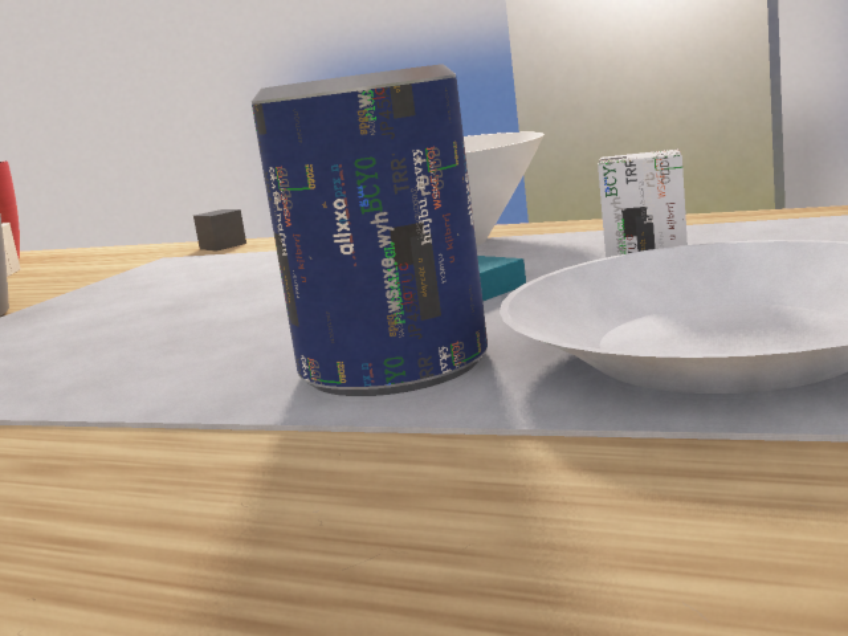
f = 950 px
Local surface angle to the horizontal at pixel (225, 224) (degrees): 90 degrees
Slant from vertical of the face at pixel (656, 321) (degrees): 89 degrees
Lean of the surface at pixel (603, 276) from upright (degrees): 58 degrees
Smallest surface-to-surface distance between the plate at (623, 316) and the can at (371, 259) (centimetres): 0.8 centimeters
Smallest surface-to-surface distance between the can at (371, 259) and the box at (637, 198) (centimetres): 8.5 centimeters
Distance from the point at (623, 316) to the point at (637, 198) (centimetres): 7.3 centimeters
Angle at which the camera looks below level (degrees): 14 degrees
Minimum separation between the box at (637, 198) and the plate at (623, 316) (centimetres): 1.6 centimeters
